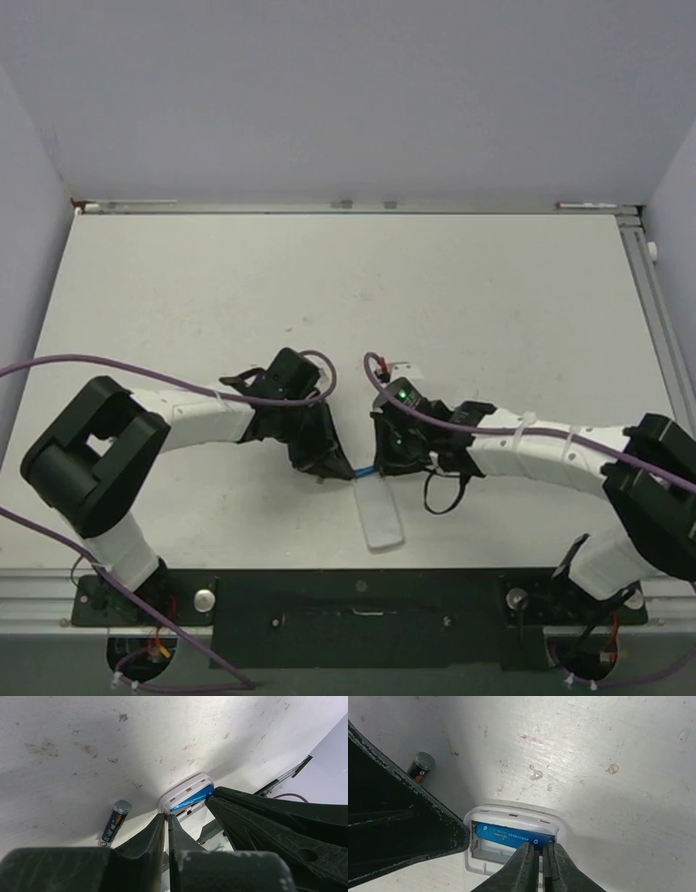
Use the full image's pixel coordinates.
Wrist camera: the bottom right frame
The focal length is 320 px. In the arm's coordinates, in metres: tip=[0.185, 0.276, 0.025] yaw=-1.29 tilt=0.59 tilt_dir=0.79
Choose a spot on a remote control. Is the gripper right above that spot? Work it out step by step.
Remote control: at (513, 812)
Where the gripper would land: (545, 838)
Error right in the image ≈ -0.020 m
Error up in the image ≈ 0.009 m
Image right, in the arm's axes = (cos(yaw), sin(yaw)) = (cos(-1.29), sin(-1.29)) = (0.277, -0.961)
Image up, in the arm's axes = (-sin(yaw), cos(yaw)) = (0.961, 0.277)
Move = error right * image right + error up * image up = -0.020 * (0.277, -0.961) + 0.009 * (0.961, 0.277) = (0.003, 0.022) m
Target = tip + move = (0.185, 0.276) + (0.003, 0.022) = (0.188, 0.298) m
Length of the move = sqrt(0.003^2 + 0.022^2) = 0.022 m
Lined up (within 0.02 m)? 0.022 >= 0.02, so no
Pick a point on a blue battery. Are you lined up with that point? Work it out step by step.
Blue battery: at (510, 836)
Where the gripper would land: (545, 838)
Error right in the image ≈ -0.016 m
Error up in the image ≈ 0.001 m
Image right, in the arm's axes = (cos(yaw), sin(yaw)) = (cos(-1.29), sin(-1.29)) = (0.277, -0.961)
Image up, in the arm's axes = (-sin(yaw), cos(yaw)) = (0.961, 0.277)
Move = error right * image right + error up * image up = -0.016 * (0.277, -0.961) + 0.001 * (0.961, 0.277) = (-0.003, 0.016) m
Target = tip + move = (0.185, 0.276) + (-0.003, 0.016) = (0.182, 0.292) m
Length of the move = sqrt((-0.003)^2 + 0.016^2) = 0.016 m
Lined up (within 0.02 m)? 0.016 < 0.02, so yes
